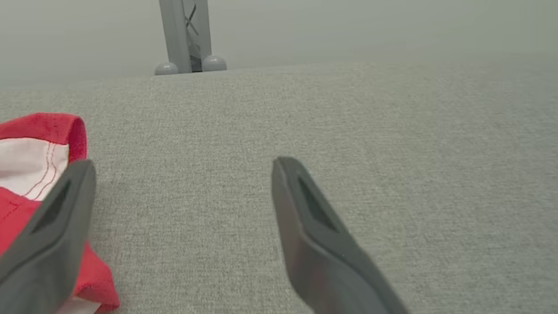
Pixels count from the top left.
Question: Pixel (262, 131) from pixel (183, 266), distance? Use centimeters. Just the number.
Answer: 12.4

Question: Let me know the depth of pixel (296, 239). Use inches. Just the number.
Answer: 3.6

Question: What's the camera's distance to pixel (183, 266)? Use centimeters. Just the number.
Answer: 21.0

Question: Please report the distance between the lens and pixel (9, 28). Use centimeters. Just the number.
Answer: 59.5

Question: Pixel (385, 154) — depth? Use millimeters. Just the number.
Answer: 289

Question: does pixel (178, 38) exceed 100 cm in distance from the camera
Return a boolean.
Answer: False

